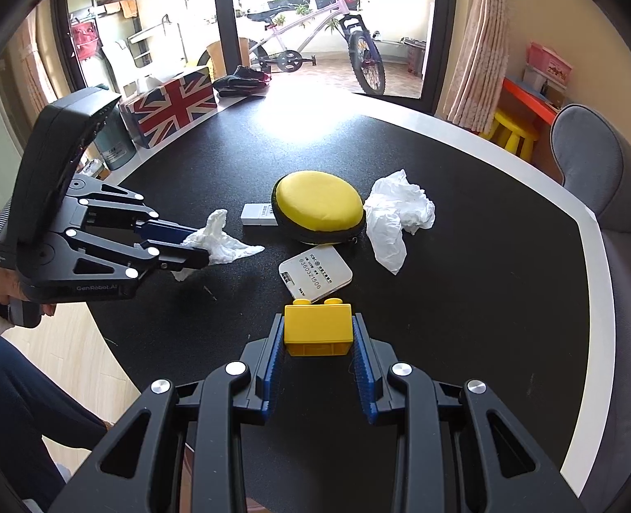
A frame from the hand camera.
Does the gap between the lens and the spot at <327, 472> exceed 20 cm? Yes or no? No.
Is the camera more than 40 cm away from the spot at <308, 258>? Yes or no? No.
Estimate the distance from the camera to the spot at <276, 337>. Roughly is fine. Depth: 10 cm.
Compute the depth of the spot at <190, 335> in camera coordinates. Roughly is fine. Close to 17 cm.
